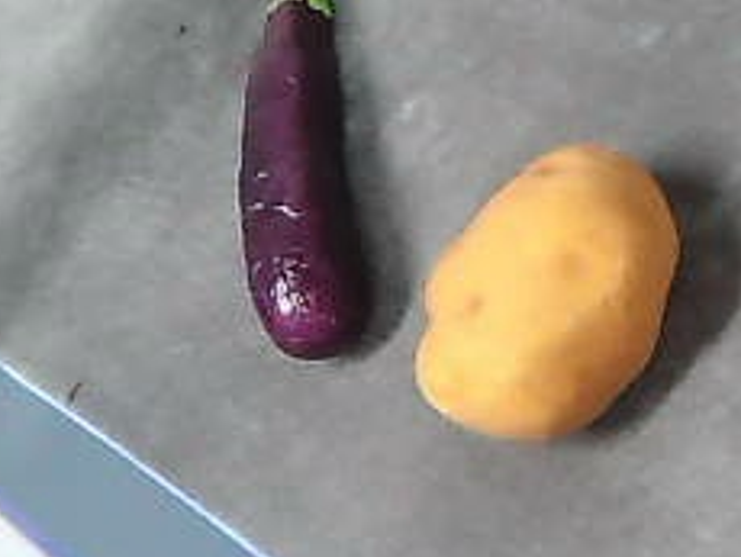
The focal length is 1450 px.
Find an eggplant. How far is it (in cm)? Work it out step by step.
Position in the image: (301, 246)
Edge pixels: (239, 174), (341, 161)
Size in the image = sqrt((341 - 239)^2 + (174 - 161)^2) = 103 px
Physical size: about 3.5 cm
Distance from the camera = focal length * physical size / size in the image = 1450 * 3.5 / 103 = 49.3 cm
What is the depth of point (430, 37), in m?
0.524
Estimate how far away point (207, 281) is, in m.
0.535
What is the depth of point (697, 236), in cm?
44.0
